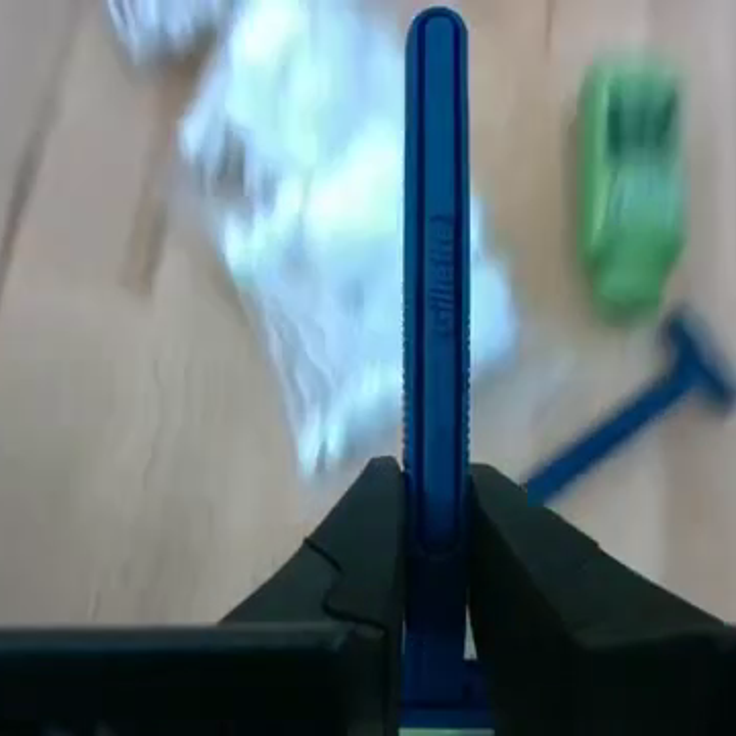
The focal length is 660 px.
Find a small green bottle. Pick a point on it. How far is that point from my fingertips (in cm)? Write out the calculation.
Where the fingertips would meet: pixel (430, 489), depth ~ 11.0 cm
Small green bottle: pixel (630, 146), depth ~ 23.3 cm
Forward = object depth - fingertip depth = 23.3 - 11.0 = 12.3 cm
Right of the fingertips ~ 8.2 cm
Down from the fingertips ~ -10.0 cm
Distance = sqrt(forward**2 + right**2 + down**2) = sqrt(12.3**2 + 8.2**2 + (-10.0)**2) = 17.8 cm
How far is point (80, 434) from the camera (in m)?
0.192
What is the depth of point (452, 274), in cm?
9.8
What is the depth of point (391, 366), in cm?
20.2
